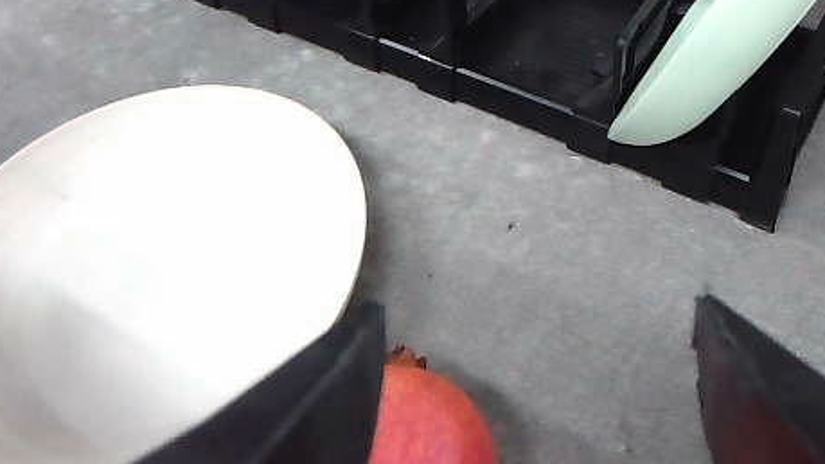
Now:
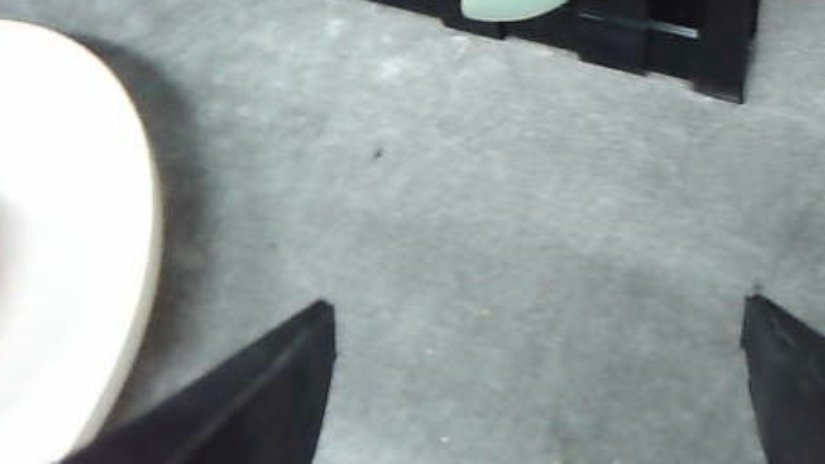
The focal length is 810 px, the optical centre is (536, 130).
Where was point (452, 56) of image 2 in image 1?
[569, 169]
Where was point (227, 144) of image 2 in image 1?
[402, 203]
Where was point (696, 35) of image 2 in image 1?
[748, 180]
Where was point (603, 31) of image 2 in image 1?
[682, 168]
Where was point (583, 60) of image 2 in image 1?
[663, 186]
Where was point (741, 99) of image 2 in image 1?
[772, 230]
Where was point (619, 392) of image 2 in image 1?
[669, 408]
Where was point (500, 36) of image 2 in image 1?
[606, 161]
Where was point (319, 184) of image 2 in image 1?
[466, 239]
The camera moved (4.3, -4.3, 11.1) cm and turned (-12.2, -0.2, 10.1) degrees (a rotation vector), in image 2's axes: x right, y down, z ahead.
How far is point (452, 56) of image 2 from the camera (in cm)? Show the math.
In image 1: (569, 169)
Lens distortion: small
Corrected for the turn = (569, 169) rotated by (12.2, 0.2, -10.1) degrees = (563, -11)
Disparity in x = 563 - 452 = 111 px
Pixels from centre = 563 - 536 = 27 px
Depth = (focal length · move right - pixels from centre · move ahead) / disparity = (810 · 4.3 - 27 · 11.1) / 111 = (3483 - 299.7) / 111 = 3183.3 / 111 = 28.7 cm
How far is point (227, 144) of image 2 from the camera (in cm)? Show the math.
In image 1: (402, 203)
Lens distortion: small
Corrected for the turn = (402, 203) rotated by (12.2, 0.2, -10.1) degrees = (404, 53)
Disparity in x = 404 - 227 = 177 px
Pixels from centre = 404 - 536 = -132 px
Depth = (focal length · move right - pixels from centre · move ahead) / disparity = (810 · 4.3 - (-132) · 11.1) / 177 = (3483 - (-1465.2)) / 177 = 4948.2 / 177 = 28.0 cm
